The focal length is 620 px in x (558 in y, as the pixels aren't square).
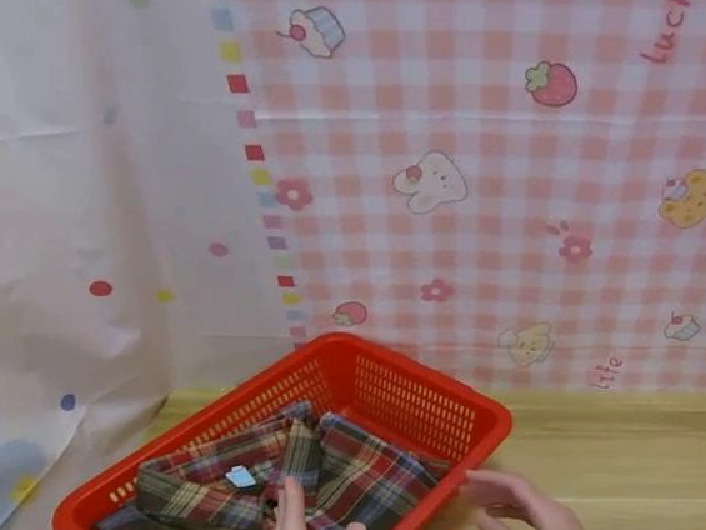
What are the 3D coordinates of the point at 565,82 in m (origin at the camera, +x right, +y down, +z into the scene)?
(0.183, -0.176, 0.539)

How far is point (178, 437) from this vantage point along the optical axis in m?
0.63

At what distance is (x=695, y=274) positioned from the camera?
0.62 metres

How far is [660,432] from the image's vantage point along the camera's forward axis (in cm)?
67.5

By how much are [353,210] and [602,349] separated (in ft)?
1.12

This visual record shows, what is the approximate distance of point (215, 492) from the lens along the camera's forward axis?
1.955 ft

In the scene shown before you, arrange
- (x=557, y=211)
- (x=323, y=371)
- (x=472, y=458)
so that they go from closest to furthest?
(x=472, y=458) < (x=557, y=211) < (x=323, y=371)

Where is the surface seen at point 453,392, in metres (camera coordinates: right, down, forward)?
(0.104, 0.148, 0.644)

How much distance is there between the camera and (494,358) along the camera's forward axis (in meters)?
0.74

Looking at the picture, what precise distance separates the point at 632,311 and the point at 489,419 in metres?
0.23

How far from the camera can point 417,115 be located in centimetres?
58.5

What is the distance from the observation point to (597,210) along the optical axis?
0.60 meters

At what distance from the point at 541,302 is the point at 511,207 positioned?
135 millimetres

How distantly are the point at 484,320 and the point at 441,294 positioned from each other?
0.06 meters

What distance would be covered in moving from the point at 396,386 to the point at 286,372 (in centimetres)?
12.2

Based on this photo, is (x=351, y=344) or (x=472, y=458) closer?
(x=472, y=458)

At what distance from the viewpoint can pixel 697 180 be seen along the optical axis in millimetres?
566

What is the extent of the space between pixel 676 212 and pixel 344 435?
425 millimetres

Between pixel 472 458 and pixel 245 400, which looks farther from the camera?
pixel 245 400

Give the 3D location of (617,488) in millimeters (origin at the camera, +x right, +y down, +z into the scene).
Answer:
(287, 272, 623)

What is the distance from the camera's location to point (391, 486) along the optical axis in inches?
23.57

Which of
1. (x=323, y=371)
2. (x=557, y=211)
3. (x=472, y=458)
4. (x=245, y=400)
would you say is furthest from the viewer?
(x=323, y=371)

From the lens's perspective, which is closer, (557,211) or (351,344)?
(557,211)
